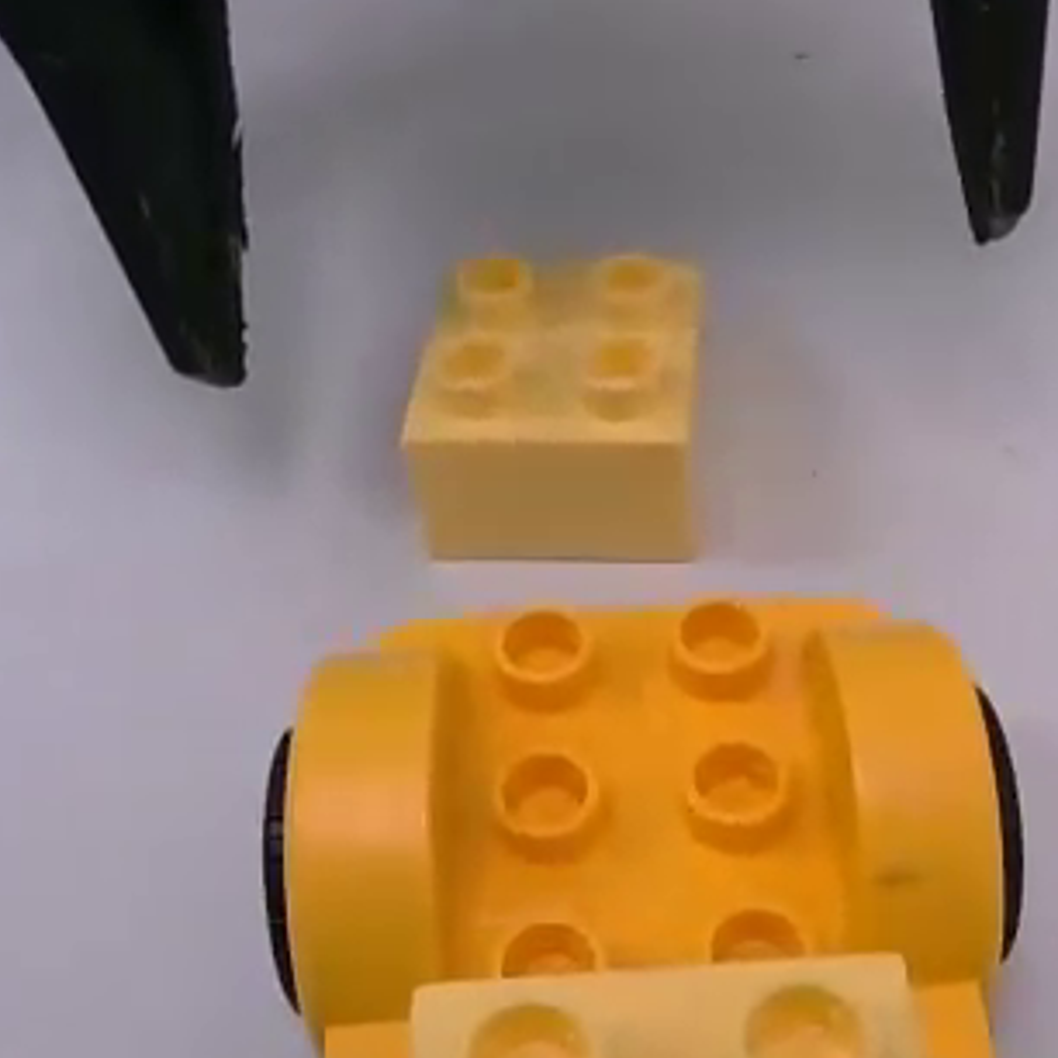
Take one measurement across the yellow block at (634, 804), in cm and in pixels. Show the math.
True span ≈ 5.5 cm
Edges: (288, 831), (992, 777)
Span in pixels = sqrt((992 - 288)^2 + (831 - 777)^2) = 706 px
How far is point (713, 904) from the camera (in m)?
0.111
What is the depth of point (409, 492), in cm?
17.3
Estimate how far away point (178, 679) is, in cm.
15.5
